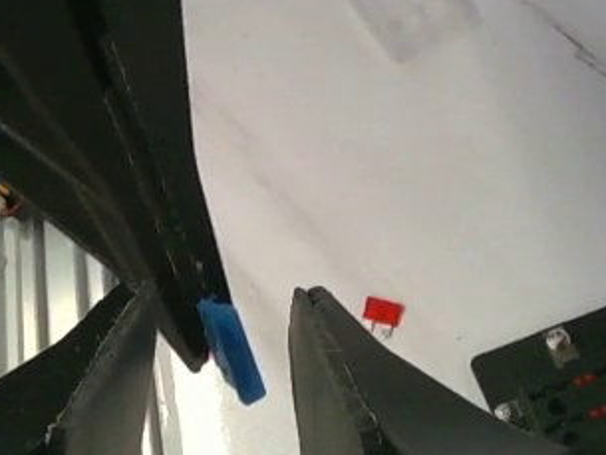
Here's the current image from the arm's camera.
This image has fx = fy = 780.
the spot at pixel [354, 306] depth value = 42.7 cm
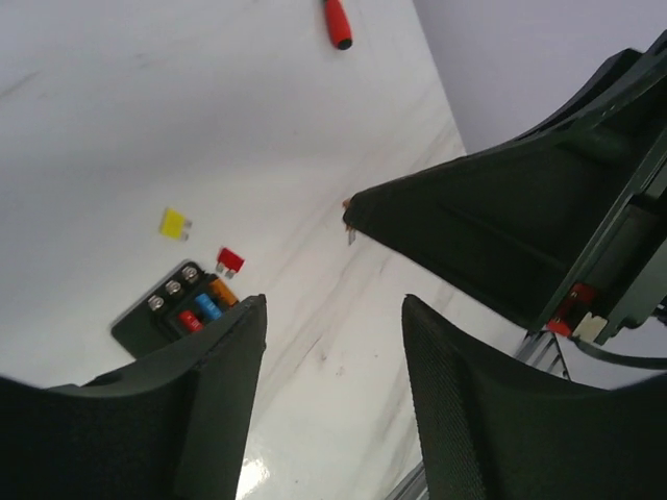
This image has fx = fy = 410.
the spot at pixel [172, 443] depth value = 7.0 cm
